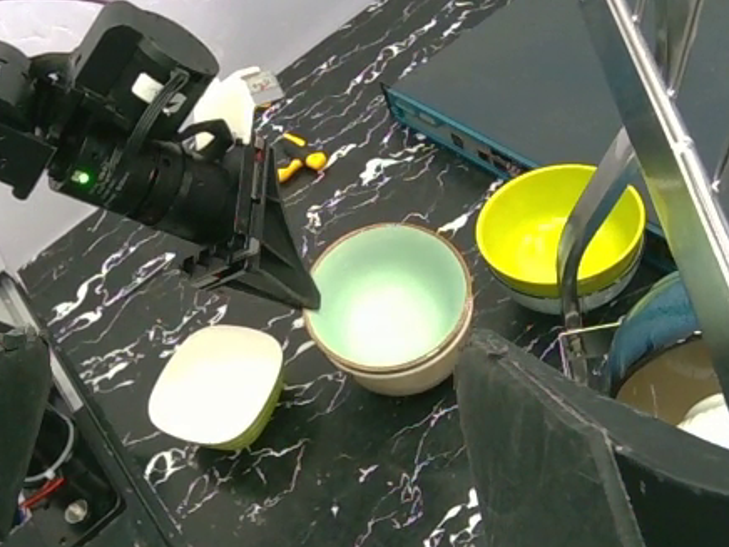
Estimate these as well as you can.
1. what is distance of pixel <305, 424> to the camera
[A] 568 mm [B] 261 mm
[A]
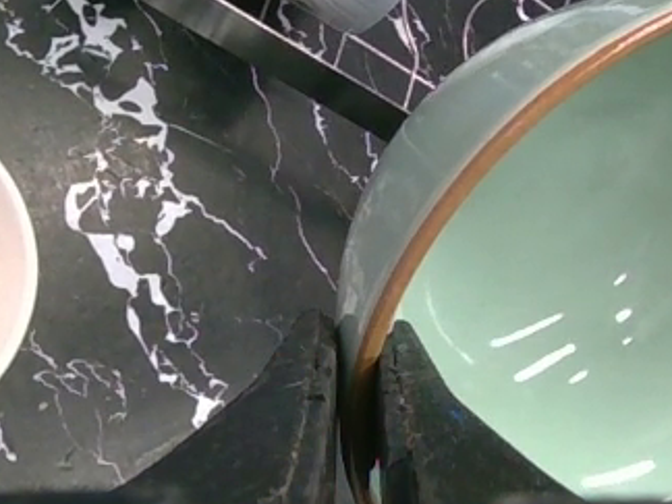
2. what is distance of pixel <515, 274> to the camera
[A] 106 mm [B] 177 mm
[B]
